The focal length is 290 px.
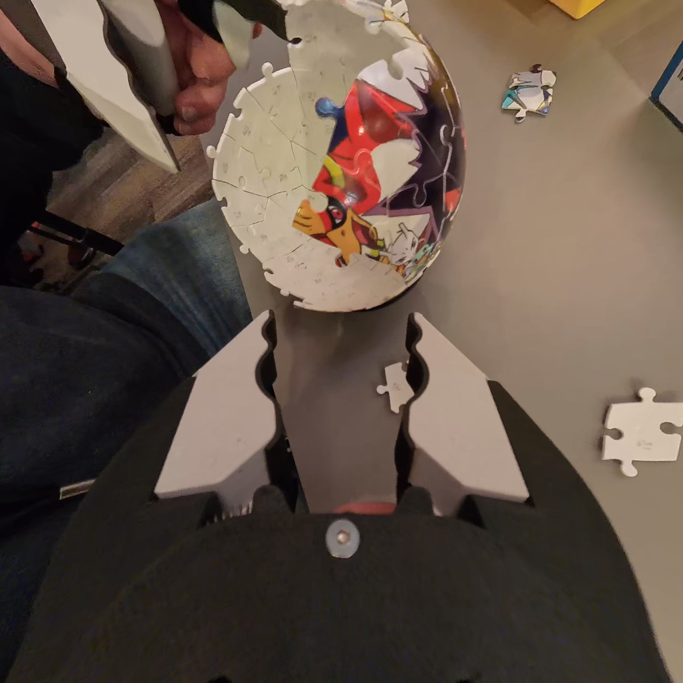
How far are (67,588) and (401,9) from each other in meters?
0.38

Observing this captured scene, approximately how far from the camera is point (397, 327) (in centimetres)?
19.3

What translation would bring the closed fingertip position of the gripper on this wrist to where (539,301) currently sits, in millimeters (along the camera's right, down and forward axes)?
(113, -8, 11)

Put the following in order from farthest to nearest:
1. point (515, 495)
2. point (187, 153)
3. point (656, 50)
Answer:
point (187, 153)
point (656, 50)
point (515, 495)

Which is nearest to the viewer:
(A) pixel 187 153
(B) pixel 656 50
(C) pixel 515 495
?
(C) pixel 515 495

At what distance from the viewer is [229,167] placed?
0.14 m

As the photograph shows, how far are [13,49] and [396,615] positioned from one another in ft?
1.17

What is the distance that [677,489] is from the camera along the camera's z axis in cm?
13.0

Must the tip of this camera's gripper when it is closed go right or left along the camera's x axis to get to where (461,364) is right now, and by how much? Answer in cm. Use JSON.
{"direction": "right", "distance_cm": 4.0}

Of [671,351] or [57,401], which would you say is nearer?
[671,351]

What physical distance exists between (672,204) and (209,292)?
0.34m

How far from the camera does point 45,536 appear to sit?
0.488 feet

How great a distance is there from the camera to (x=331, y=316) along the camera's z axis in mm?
213

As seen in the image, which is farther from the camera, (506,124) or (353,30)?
(506,124)

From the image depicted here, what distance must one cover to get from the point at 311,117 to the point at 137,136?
9.0cm

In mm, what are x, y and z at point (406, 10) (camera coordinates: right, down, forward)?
(53, -271, 235)

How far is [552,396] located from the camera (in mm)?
153

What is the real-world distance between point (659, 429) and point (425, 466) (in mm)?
145

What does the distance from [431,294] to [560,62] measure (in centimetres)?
16.9

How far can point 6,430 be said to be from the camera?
152 mm

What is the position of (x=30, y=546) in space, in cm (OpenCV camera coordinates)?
(-15.7, 10.3, 14.4)

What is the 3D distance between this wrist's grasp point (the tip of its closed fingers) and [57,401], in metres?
0.18

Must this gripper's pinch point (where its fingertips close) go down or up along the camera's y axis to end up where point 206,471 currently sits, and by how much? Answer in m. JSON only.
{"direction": "down", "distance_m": 0.044}

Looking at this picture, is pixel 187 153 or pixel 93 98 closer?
pixel 93 98

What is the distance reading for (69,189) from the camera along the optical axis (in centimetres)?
188.2

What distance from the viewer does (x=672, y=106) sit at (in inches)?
5.96

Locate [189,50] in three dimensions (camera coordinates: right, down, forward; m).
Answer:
(-0.102, -0.196, 0.193)
